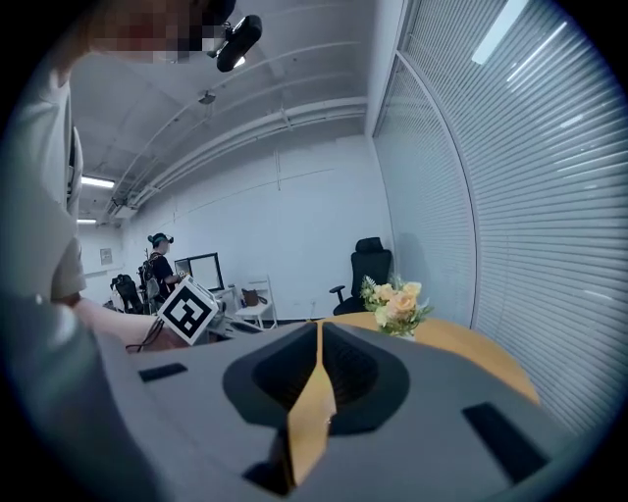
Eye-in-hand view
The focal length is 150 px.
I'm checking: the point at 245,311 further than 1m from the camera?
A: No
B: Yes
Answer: B: Yes
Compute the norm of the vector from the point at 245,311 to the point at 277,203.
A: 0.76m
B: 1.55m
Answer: B: 1.55m
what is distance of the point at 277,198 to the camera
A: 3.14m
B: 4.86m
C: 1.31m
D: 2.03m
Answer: D: 2.03m
